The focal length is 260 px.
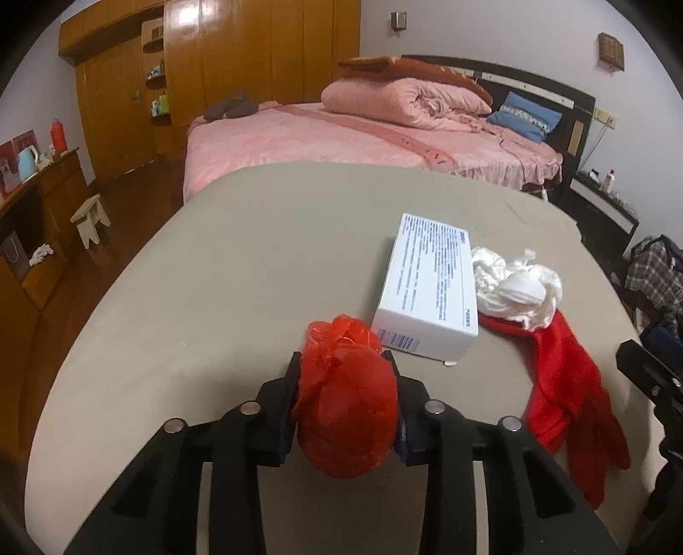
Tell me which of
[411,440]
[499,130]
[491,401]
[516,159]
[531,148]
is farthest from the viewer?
[499,130]

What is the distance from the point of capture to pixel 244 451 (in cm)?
5.6

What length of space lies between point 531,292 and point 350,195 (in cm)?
21.0

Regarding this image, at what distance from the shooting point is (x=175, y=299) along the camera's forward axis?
170mm

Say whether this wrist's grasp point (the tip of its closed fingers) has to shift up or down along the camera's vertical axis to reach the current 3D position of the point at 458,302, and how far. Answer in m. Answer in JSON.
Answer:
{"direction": "up", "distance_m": 0.028}

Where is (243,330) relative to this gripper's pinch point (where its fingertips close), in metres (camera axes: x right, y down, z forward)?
(-0.061, -0.010, 0.024)

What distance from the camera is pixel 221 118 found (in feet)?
4.067

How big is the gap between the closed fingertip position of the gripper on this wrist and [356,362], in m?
0.044

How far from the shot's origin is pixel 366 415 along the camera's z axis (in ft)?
0.242

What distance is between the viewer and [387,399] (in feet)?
0.259

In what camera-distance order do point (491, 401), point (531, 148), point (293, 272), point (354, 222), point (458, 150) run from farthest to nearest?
point (531, 148) → point (458, 150) → point (354, 222) → point (293, 272) → point (491, 401)

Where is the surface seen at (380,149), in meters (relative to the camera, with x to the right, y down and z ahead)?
(0.107, -0.387, 0.637)

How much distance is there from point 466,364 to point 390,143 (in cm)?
74.2

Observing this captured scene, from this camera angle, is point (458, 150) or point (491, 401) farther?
point (458, 150)

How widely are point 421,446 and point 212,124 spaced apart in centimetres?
161.7

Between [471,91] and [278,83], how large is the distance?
2333mm

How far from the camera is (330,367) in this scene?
0.089 meters

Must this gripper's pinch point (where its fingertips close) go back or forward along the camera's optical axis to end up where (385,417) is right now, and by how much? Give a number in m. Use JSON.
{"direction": "back", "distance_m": 0.055}

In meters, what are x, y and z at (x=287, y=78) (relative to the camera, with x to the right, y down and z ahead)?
(-0.620, -2.410, 2.200)

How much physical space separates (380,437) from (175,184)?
239.8cm

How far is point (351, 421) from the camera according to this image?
0.243ft

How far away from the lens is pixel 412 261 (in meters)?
0.156

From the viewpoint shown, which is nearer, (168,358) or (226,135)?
(168,358)

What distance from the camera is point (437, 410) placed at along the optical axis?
73 millimetres

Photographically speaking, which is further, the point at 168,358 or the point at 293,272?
the point at 293,272

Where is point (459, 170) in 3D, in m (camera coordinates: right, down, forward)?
(0.367, -0.375, 0.692)

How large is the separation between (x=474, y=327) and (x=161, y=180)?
8.772 feet
